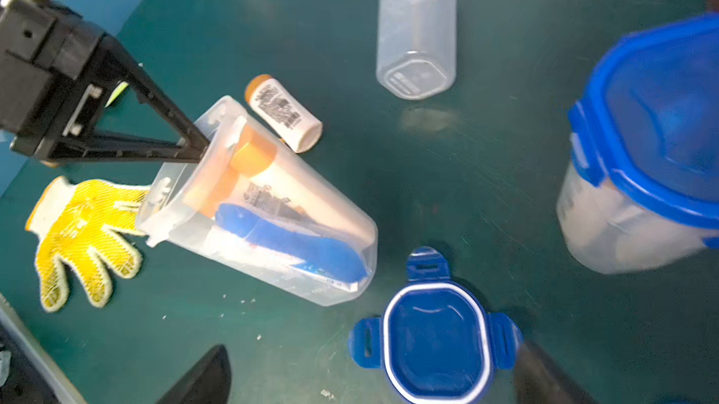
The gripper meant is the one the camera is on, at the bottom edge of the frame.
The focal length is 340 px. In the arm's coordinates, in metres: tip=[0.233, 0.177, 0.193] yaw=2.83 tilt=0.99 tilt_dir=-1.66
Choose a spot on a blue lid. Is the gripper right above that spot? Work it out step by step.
Blue lid: pixel (437, 362)
Going straight down, the gripper lands at: (446, 368)
Gap right in the picture ≈ -0.006 m
Gap up in the picture ≈ 0.003 m
Picture right, in the arm's axes = (cos(yaw), sin(yaw)) = (cos(2.83), sin(2.83)) = (-0.952, 0.307)
Picture up, in the arm's axes = (-sin(yaw), cos(yaw)) = (-0.307, -0.952)
Move = gap right · picture right + gap up · picture up = -0.006 · (-0.952, 0.307) + 0.003 · (-0.307, -0.952) = (0.005, -0.005) m
Goal = tip + move = (0.233, 0.177) + (0.005, -0.005) = (0.238, 0.172) m
Distance to move = √(0.005² + (-0.005)²) = 0.007 m
Lined up (within 0.02 m)? 0.007 < 0.02, so yes
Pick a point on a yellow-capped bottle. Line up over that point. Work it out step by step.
Yellow-capped bottle: pixel (254, 156)
Going straight down, the gripper lands at: (446, 368)
Gap right in the picture ≈ -0.080 m
Gap up in the picture ≈ 0.099 m
Picture right, in the arm's axes = (cos(yaw), sin(yaw)) = (cos(2.83), sin(2.83)) = (-0.952, 0.307)
Picture up, in the arm's axes = (-sin(yaw), cos(yaw)) = (-0.307, -0.952)
Move = gap right · picture right + gap up · picture up = -0.080 · (-0.952, 0.307) + 0.099 · (-0.307, -0.952) = (0.046, -0.119) m
Goal = tip + move = (0.233, 0.177) + (0.046, -0.119) = (0.279, 0.058) m
Distance to move = √(0.046² + (-0.119)²) = 0.128 m
Already lined up (within 0.02 m)? 0.128 ≥ 0.02, so no
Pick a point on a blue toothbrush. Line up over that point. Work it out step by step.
Blue toothbrush: pixel (299, 240)
Going straight down, the gripper lands at: (446, 368)
Gap right in the picture ≈ -0.073 m
Gap up in the picture ≈ 0.067 m
Picture right, in the arm's axes = (cos(yaw), sin(yaw)) = (cos(2.83), sin(2.83)) = (-0.952, 0.307)
Picture up, in the arm's axes = (-sin(yaw), cos(yaw)) = (-0.307, -0.952)
Move = gap right · picture right + gap up · picture up = -0.073 · (-0.952, 0.307) + 0.067 · (-0.307, -0.952) = (0.049, -0.086) m
Goal = tip + move = (0.233, 0.177) + (0.049, -0.086) = (0.282, 0.091) m
Distance to move = √(0.049² + (-0.086)²) = 0.099 m
Already lined up (within 0.02 m)? 0.099 ≥ 0.02, so no
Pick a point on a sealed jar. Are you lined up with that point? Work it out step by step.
Sealed jar: pixel (695, 143)
Going straight down, the gripper lands at: (446, 368)
Gap right in the picture ≈ 0.120 m
Gap up in the picture ≈ 0.072 m
Picture right, in the arm's axes = (cos(yaw), sin(yaw)) = (cos(2.83), sin(2.83)) = (-0.952, 0.307)
Picture up, in the arm's axes = (-sin(yaw), cos(yaw)) = (-0.307, -0.952)
Move = gap right · picture right + gap up · picture up = 0.120 · (-0.952, 0.307) + 0.072 · (-0.307, -0.952) = (-0.136, -0.032) m
Goal = tip + move = (0.233, 0.177) + (-0.136, -0.032) = (0.097, 0.145) m
Distance to move = √((-0.136)² + (-0.032)²) = 0.140 m
Lined up (within 0.02 m)? 0.140 ≥ 0.02, so no
